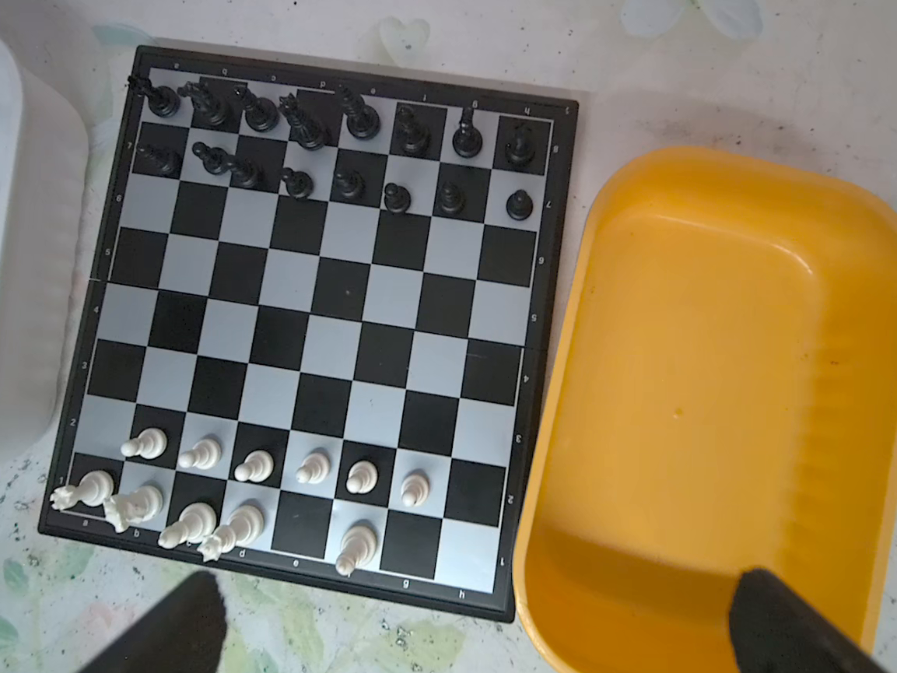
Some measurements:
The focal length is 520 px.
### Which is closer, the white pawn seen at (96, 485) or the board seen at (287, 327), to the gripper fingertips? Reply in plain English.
The board is nearer.

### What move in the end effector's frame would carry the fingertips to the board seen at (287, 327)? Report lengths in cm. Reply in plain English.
In the gripper frame, the offset from the fingertips to the board seen at (287, 327) is 11.0 centimeters left, 6.6 centimeters down and 21.0 centimeters forward.

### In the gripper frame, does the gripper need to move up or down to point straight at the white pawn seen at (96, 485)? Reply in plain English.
In the gripper's own frame, the vertical direction toward the white pawn seen at (96, 485) is down.

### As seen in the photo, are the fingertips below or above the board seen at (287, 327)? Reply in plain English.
The fingertips appear below the board seen at (287, 327) in the photo.

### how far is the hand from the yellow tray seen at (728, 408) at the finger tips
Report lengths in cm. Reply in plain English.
The fingertips are 25.9 centimeters from the yellow tray seen at (728, 408).

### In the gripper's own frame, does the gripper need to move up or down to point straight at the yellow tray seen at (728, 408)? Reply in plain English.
In the gripper frame, the vertical direction toward the yellow tray seen at (728, 408) is down.

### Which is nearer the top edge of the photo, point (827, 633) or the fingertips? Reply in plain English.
The fingertips are nearer the top of the photo than point (827, 633).

